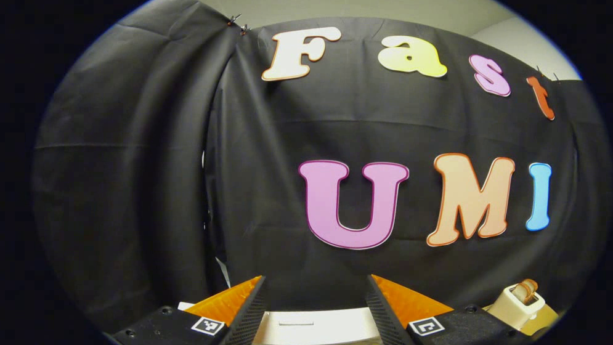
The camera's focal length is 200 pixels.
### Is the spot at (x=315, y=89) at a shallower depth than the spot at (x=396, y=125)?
no

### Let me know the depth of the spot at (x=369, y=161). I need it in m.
~0.48 meters

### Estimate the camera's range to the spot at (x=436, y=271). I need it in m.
~0.42 meters

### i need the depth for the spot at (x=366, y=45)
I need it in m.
~0.51 meters

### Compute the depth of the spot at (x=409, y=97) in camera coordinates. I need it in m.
~0.45 meters

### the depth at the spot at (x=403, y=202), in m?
~0.45 meters

